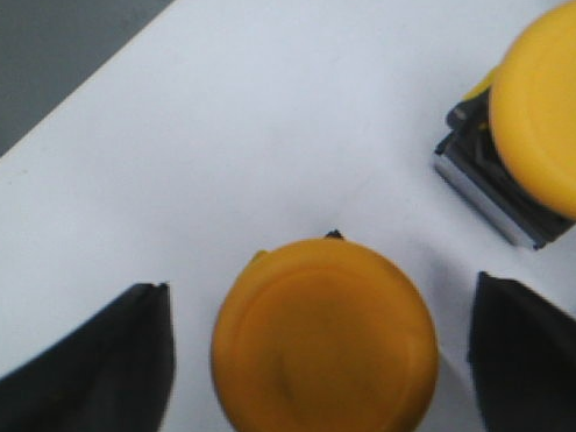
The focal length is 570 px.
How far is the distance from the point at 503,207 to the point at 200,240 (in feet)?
0.286

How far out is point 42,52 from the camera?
1.029 meters

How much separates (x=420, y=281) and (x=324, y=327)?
2.99 inches

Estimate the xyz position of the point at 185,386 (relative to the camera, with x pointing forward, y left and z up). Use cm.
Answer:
(17.1, 2.9, -4.9)

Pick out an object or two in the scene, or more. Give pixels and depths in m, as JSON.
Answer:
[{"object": "white counter", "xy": [297, 108], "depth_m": 0.172}, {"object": "yellow button", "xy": [325, 354], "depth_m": 0.094}]

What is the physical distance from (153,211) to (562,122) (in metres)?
0.123

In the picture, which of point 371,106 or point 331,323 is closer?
point 331,323

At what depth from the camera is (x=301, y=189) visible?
170 millimetres

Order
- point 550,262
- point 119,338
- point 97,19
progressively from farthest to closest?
point 97,19 > point 550,262 > point 119,338

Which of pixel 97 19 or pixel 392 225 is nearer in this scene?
pixel 392 225

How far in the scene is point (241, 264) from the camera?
17.1 cm

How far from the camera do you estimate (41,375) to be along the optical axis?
3.15 inches

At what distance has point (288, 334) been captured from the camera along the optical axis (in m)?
0.096

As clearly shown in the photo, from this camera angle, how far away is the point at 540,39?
90 mm

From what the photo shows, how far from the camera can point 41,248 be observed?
180mm

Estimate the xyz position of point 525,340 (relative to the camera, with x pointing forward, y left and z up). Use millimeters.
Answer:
(97, -40, -21)

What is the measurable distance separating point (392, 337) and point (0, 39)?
3.734 ft

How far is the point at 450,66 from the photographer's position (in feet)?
0.547
